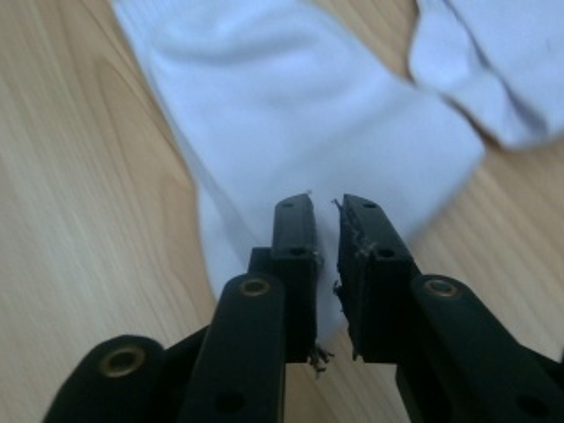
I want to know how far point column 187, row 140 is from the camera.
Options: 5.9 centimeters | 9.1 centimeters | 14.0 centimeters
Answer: 14.0 centimeters
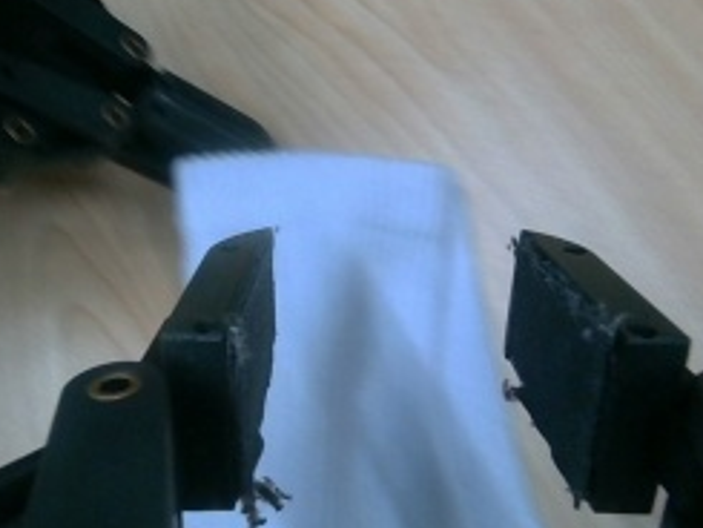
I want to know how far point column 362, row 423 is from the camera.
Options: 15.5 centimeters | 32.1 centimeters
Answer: 15.5 centimeters
